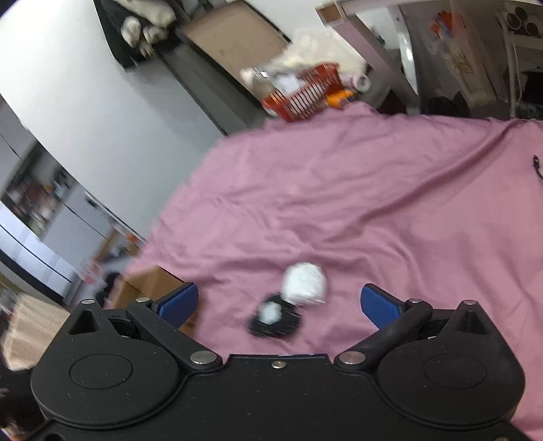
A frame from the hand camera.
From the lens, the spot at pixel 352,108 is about 482 mm away.
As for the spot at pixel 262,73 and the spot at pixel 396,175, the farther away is the spot at pixel 262,73.
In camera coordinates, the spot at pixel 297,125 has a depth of 528 mm.
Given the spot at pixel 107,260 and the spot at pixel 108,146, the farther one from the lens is the spot at pixel 107,260.
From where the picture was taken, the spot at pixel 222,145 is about 714 mm away.
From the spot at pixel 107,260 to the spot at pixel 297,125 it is 2305 mm.
